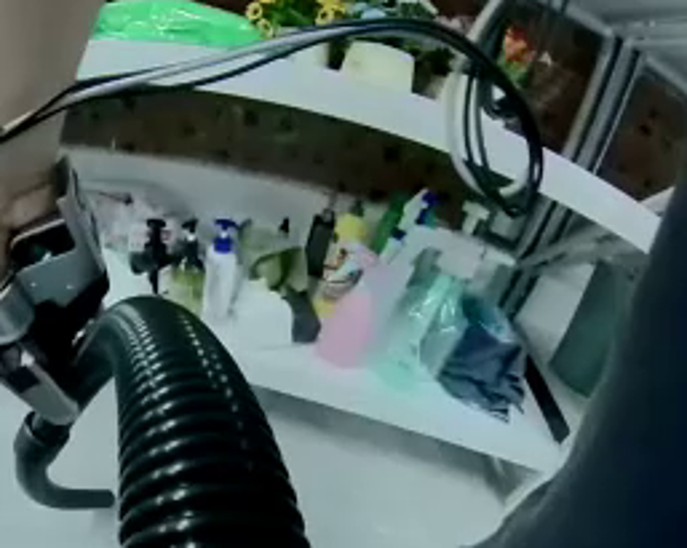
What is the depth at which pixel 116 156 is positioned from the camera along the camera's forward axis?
1104 millimetres

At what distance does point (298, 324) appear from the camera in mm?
729

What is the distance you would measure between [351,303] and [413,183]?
60.9 centimetres

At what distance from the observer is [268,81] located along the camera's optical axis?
51.3 cm

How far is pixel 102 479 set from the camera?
0.513 metres

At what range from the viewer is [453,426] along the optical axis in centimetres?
71.1

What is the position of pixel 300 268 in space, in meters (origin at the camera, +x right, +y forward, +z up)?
(-0.083, 0.833, 0.012)

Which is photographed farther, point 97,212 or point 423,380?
point 97,212

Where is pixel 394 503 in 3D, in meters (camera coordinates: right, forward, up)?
(0.117, 0.701, -0.420)

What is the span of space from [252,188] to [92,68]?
0.677 metres

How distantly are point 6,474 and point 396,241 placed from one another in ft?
2.448

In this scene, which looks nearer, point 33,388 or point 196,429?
point 196,429

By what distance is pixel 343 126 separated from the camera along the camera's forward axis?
44.75 inches

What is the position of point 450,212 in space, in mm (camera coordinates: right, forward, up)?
(291, 1197, 172)

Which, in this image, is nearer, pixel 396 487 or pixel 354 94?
pixel 354 94

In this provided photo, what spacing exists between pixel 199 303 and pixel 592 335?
84.8cm

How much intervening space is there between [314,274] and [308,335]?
0.237 meters

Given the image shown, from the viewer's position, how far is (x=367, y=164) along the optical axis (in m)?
1.162

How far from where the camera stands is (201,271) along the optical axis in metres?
0.663

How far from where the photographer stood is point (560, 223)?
3.493 feet

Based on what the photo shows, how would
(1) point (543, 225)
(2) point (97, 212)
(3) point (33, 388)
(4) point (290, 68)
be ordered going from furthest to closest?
(1) point (543, 225) → (2) point (97, 212) → (4) point (290, 68) → (3) point (33, 388)

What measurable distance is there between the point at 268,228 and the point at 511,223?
65.0 centimetres

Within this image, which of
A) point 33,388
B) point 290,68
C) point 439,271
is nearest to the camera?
point 33,388
